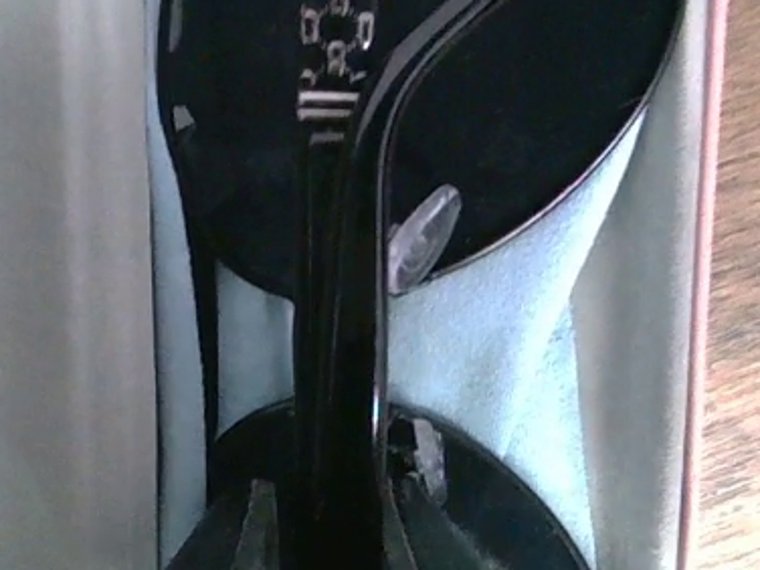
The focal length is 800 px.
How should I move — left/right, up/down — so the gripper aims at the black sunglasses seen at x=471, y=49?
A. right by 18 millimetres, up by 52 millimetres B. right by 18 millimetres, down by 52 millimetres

A

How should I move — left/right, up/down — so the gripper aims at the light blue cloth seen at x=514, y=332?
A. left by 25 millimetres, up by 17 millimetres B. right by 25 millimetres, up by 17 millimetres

B

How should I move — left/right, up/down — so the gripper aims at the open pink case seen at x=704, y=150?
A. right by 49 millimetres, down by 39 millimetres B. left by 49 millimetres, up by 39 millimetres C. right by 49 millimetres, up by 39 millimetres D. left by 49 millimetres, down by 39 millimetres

C

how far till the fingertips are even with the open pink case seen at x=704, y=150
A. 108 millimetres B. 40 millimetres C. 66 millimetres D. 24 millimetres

D

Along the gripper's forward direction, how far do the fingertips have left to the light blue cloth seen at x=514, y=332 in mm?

17 millimetres

